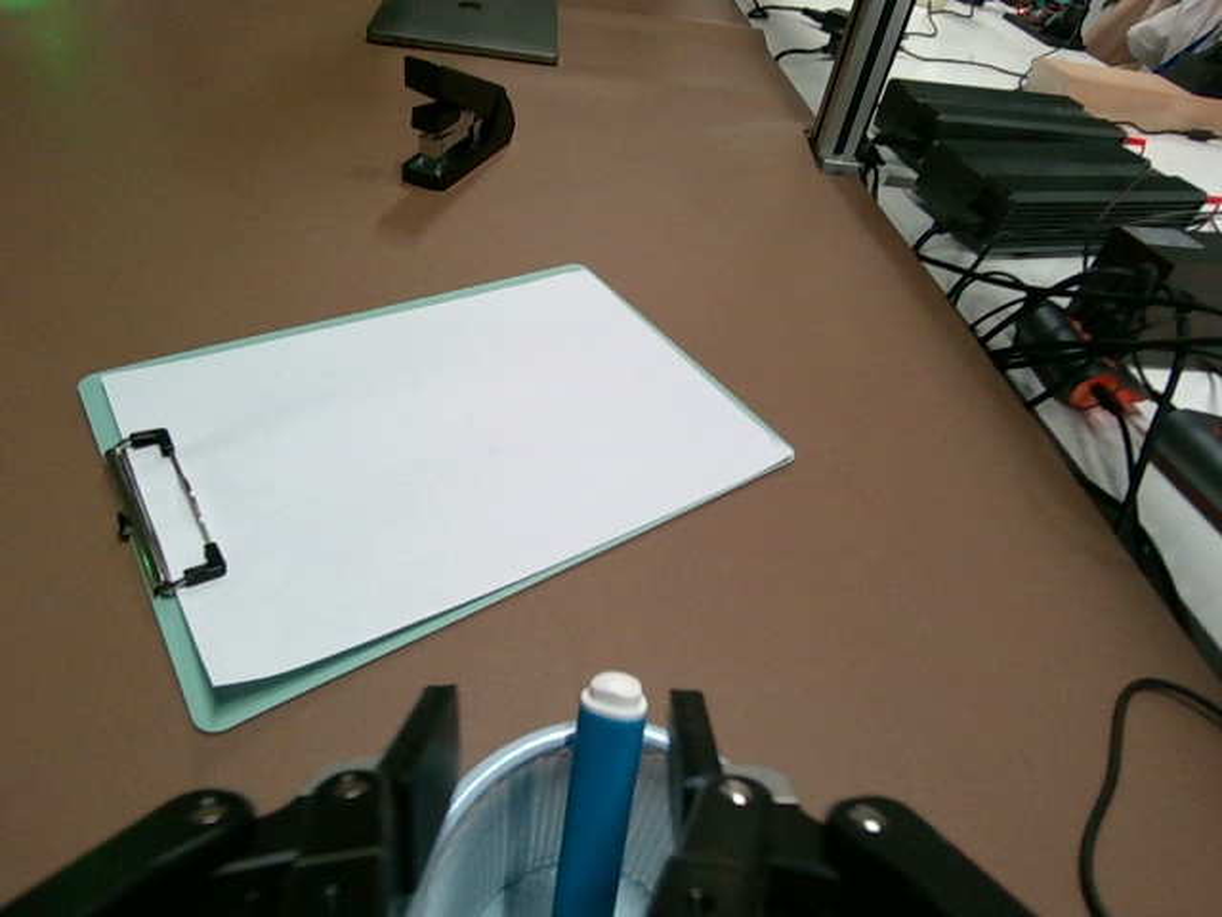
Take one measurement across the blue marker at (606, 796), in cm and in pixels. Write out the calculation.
Actual size ≈ 1.4 cm
Endpoints: (567, 791), (633, 800)
Apparent size = √((633 - 567)² + (800 - 791)²) = 67 px
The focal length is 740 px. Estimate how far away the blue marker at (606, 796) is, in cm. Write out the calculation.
Distance = focal length · actual size / apparent size = 740 · 1.4 / 67 = 15.5 cm
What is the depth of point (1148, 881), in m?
0.27
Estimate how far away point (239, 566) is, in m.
0.30
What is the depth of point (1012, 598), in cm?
36.1
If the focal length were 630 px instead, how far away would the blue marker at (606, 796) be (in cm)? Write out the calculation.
Distance = focal length · actual size / apparent size = 630 · 1.4 / 67 = 13.2 cm
